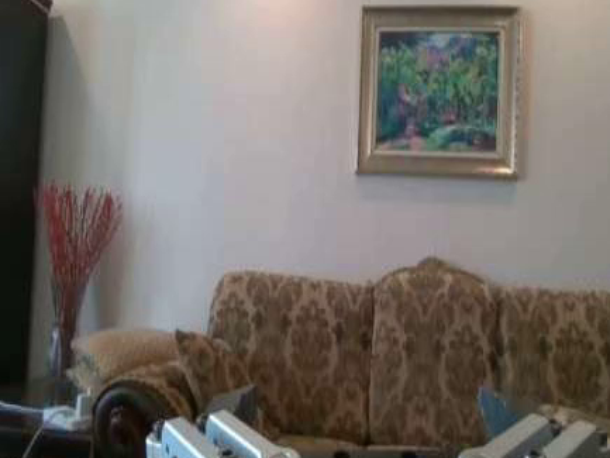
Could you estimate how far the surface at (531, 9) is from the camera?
2.217 m
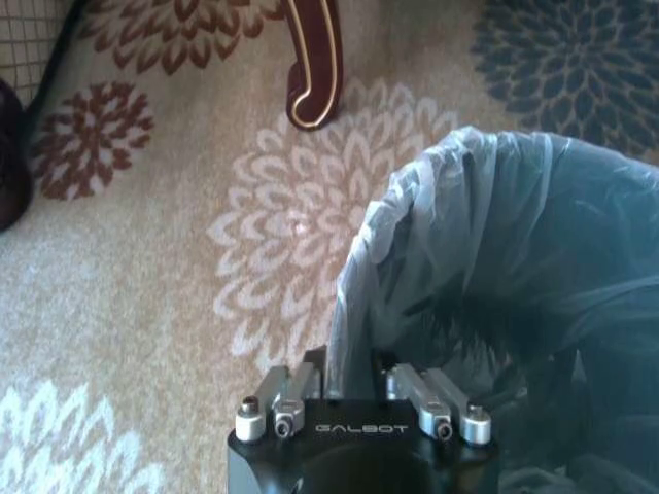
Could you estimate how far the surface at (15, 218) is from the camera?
0.541 m
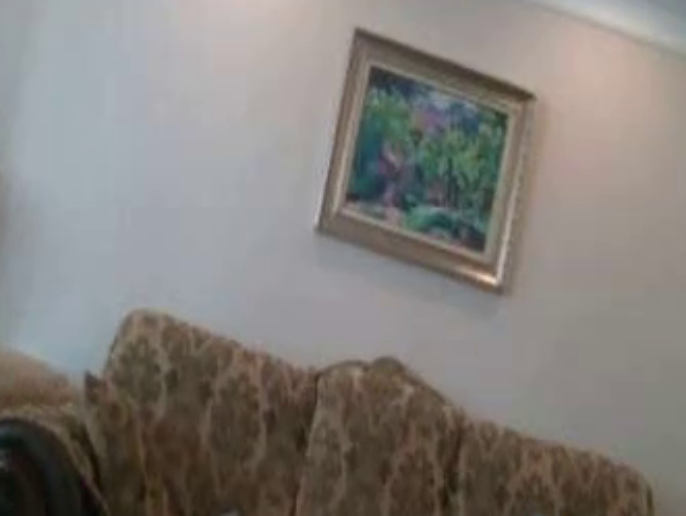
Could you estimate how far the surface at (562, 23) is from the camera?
2.897 m
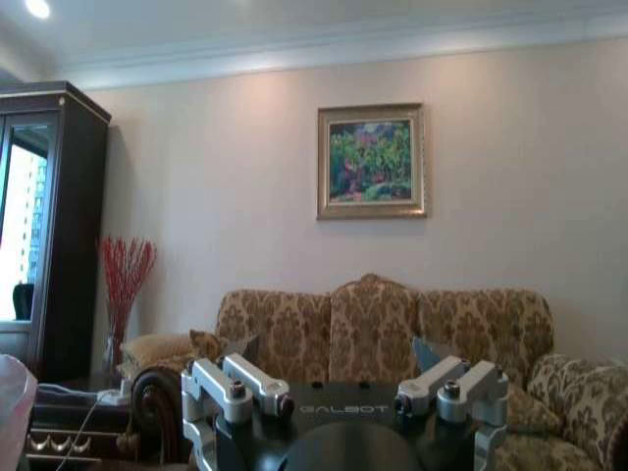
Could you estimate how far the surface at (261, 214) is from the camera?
2.436 m
